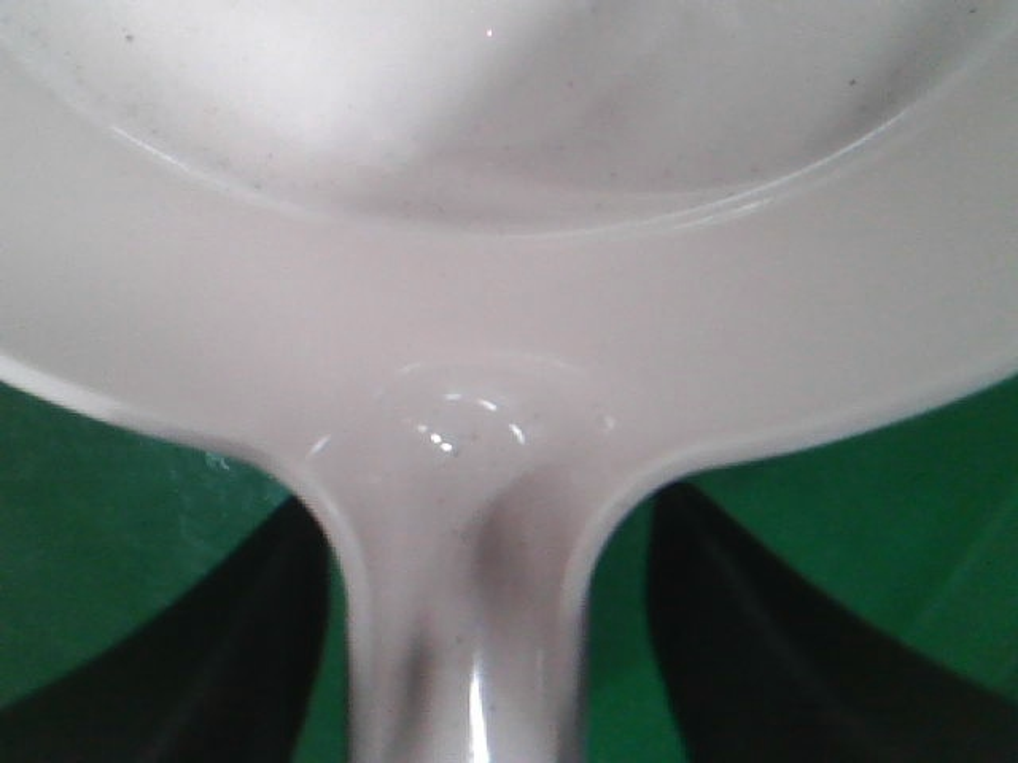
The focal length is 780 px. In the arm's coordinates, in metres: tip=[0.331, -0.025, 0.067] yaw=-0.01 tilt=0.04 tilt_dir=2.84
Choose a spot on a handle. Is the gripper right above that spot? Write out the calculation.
Handle: at (462, 635)
Going straight down, the gripper lands at: (492, 542)
Gap right in the image ≈ -0.004 m
Gap up in the image ≈ 0.005 m, after correcting for the viewing angle (in raw pixels, the point is below the landing spot)
Image right, in the arm's axes = (cos(yaw), sin(yaw)) = (cos(-0.01), sin(-0.01)) = (1.000, -0.010)
Image up, in the arm's axes = (-sin(yaw), cos(yaw)) = (0.010, 1.000)
Move = gap right × image right + gap up × image up = -0.004 × (1.000, -0.010) + 0.005 × (0.010, 1.000) = (-0.004, 0.005) m
Target = tip + move = (0.331, -0.025) + (-0.004, 0.005) = (0.327, -0.020) m
Distance to move = √((-0.004)² + 0.005²) = 0.006 m
Lined up (within 0.02 m)? 0.006 < 0.02, so yes
